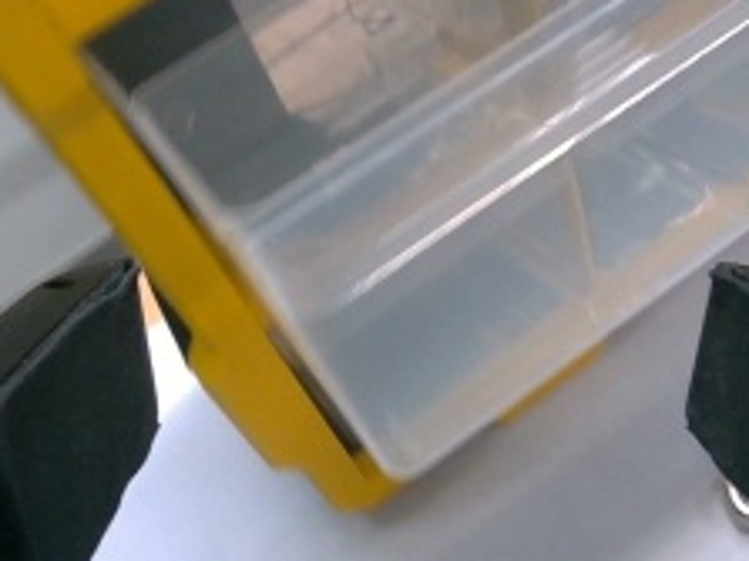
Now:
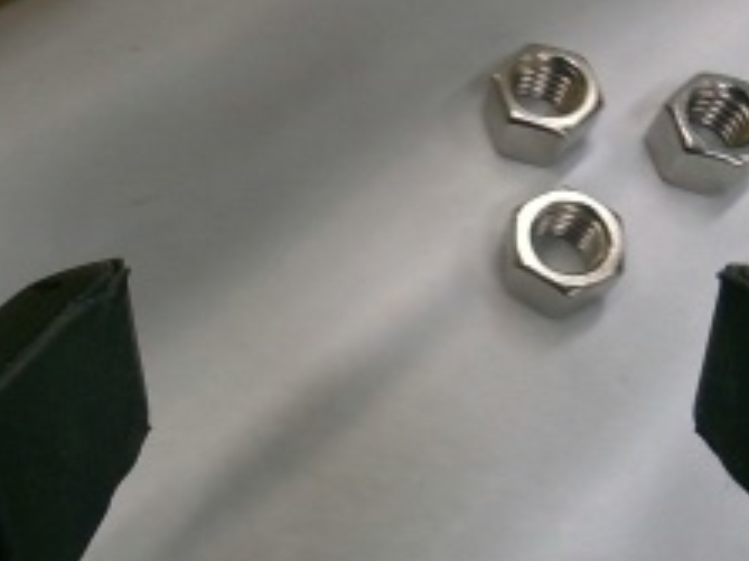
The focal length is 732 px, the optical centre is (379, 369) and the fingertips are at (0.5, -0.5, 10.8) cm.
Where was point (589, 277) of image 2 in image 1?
out of view
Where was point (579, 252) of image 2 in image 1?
out of view
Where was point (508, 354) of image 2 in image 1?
out of view
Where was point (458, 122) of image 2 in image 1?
[708, 509]
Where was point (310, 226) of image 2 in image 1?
out of view
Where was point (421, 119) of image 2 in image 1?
[684, 508]
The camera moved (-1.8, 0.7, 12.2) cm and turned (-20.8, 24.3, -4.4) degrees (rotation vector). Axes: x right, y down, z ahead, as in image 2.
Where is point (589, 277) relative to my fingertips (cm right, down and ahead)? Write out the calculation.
Match in image 1: out of view, so can't triangulate
Depth: about 13.4 cm
Right of the camera = (x - centre x) * depth / focal length = (589 - 379) * 13.4 / 732 = 3.8 cm
Down from the camera = (y - centre y) * depth / focal length = (277 - 369) * 13.4 / 732 = -1.7 cm
From the fingertips = (right, down, depth) - fingertips = (3.8, -1.7, 13.4) - (0.5, -0.5, 10.8) = (3.3, -1.2, 2.6) cm
Is that point where the fingertips would close? no
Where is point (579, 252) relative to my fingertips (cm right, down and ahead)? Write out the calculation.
Match in image 1: out of view, so can't triangulate
Depth: about 14.5 cm
Right of the camera = (x - centre x) * depth / focal length = (579 - 379) * 14.5 / 732 = 4.0 cm
Down from the camera = (y - centre y) * depth / focal length = (252 - 369) * 14.5 / 732 = -2.3 cm
From the fingertips = (right, down, depth) - fingertips = (4.0, -2.3, 14.5) - (0.5, -0.5, 10.8) = (3.5, -1.8, 3.7) cm
Is that point where the fingertips would close? no
